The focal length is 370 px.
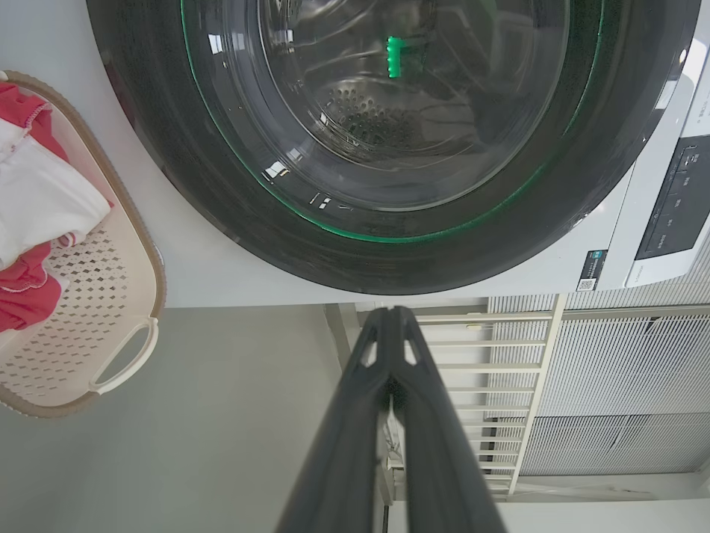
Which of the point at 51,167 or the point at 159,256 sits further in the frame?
the point at 159,256

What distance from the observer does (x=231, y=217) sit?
16.76 inches

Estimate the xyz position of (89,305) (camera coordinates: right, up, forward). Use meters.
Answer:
(-0.358, -0.052, 0.509)

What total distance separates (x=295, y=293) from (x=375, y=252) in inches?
5.03

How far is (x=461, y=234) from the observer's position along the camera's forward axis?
0.432 m

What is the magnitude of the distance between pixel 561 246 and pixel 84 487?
0.813m

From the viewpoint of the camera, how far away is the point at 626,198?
1.513 feet

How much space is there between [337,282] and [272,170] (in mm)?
154

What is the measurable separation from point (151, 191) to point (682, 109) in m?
0.662

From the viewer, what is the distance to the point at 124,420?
64.3cm

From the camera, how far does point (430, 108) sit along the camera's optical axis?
41.5 cm

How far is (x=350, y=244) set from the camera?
466 mm

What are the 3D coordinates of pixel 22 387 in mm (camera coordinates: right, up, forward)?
(-371, -135, 414)

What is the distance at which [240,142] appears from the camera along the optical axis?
0.425 metres

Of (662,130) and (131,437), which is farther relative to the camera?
(131,437)

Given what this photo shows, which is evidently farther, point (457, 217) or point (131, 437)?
point (131, 437)

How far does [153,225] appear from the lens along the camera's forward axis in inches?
19.35

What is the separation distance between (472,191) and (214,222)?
0.304 metres

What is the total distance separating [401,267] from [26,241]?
39.6 centimetres

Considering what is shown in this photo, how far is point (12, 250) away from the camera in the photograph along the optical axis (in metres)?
0.373

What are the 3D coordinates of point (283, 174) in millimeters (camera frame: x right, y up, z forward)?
(-85, 111, 449)
